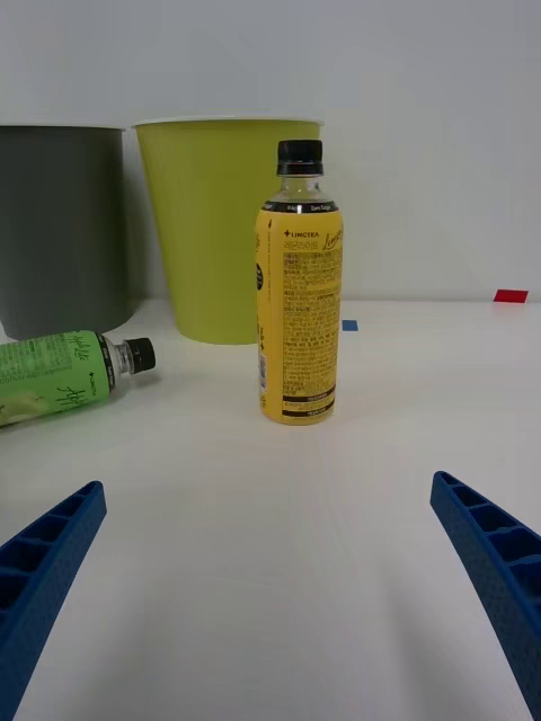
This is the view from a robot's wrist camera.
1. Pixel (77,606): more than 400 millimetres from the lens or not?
no
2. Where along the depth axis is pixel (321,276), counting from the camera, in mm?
302
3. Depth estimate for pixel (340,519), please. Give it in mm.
266
